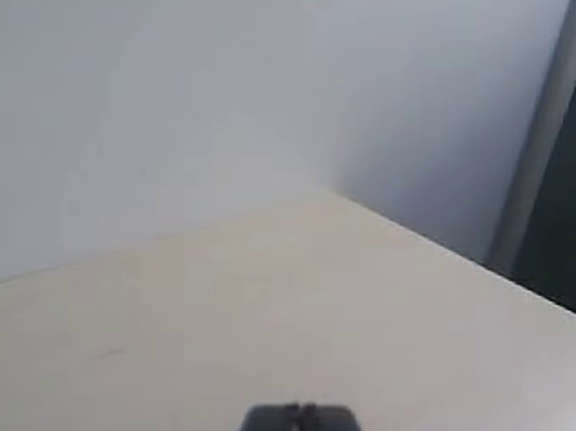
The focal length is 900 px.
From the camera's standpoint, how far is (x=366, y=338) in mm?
826

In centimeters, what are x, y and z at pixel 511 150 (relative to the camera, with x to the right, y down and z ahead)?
(37.5, -10.9, 151.2)

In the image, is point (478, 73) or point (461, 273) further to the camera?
point (478, 73)

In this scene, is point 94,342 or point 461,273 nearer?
point 94,342

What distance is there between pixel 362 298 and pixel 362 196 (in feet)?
1.123

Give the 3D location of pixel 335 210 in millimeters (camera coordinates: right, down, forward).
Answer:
(57, -5, 1083)

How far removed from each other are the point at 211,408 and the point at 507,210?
1.025 meters

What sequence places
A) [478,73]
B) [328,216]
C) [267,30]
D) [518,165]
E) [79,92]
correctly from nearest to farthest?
1. [79,92]
2. [267,30]
3. [328,216]
4. [478,73]
5. [518,165]

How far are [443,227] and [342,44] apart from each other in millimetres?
489

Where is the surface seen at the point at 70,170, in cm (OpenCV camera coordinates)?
(-19.7, -4.0, 81.9)

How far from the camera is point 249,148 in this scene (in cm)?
99.6

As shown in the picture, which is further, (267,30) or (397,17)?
(397,17)

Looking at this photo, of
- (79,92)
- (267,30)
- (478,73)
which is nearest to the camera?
(79,92)

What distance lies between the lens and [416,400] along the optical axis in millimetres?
747

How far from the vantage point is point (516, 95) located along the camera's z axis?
56.50 inches

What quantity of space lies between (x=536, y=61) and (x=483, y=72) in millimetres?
163

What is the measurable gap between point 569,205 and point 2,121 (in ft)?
6.176

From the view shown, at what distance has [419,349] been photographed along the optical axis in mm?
821

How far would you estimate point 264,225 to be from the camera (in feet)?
3.324

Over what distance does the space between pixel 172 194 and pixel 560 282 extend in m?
1.740

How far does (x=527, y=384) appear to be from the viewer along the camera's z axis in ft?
2.623

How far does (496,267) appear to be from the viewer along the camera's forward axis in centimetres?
165.3

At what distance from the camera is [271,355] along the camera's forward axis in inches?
30.57
